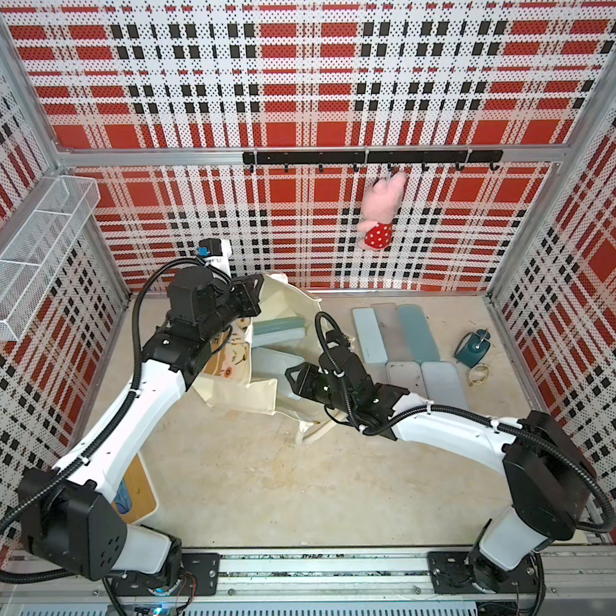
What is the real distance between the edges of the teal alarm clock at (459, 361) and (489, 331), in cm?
10.5
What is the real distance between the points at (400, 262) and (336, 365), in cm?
70.9
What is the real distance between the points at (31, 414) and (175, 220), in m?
0.59
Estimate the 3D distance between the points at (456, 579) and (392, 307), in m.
0.70
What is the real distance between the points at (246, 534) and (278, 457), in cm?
17.2
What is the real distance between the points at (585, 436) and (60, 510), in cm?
104.7
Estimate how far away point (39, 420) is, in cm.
87.0
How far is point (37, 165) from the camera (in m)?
0.87
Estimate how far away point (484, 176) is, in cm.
98.3
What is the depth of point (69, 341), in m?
0.99
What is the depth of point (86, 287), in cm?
107.3
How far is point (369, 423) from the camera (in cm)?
62.0
